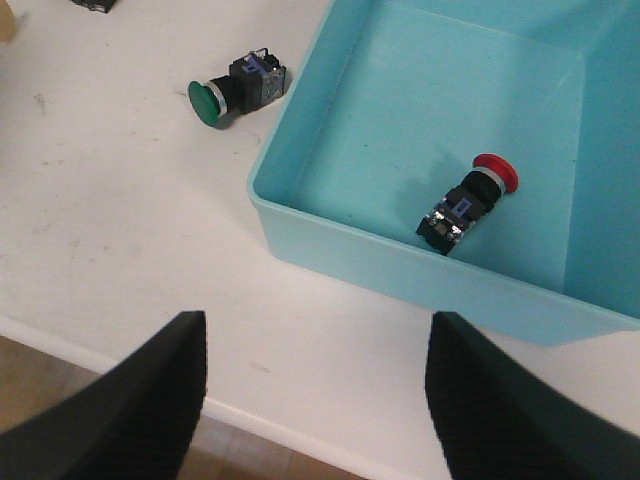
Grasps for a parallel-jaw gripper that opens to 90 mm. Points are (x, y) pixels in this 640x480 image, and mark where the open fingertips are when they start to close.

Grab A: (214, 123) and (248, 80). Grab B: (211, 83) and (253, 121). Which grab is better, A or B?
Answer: B

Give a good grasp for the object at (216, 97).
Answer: [[221, 64], [234, 143]]

